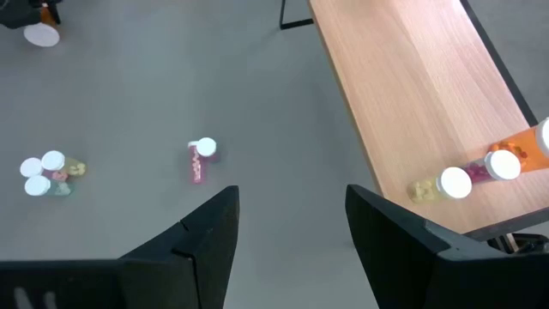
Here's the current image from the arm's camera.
You're trying to reach the orange bottle at <527, 144>. Move left or right?

Right

Lateral shift needed to align the end effector with the small bottle at <449, 185>?

14 cm to the right

how far is the small bottle at <449, 185> in front of gripper along the direction its pointing

11 cm

